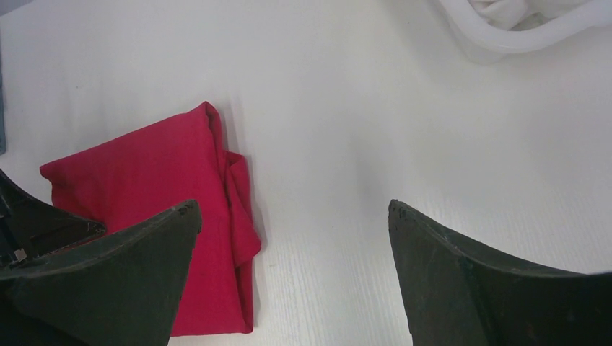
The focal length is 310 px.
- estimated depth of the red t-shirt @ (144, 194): 36.3 cm.
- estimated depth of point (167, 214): 12.0 cm.
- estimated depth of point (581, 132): 26.4 cm.
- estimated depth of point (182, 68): 39.1 cm.
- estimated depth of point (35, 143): 44.0 cm.
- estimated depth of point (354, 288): 29.3 cm.
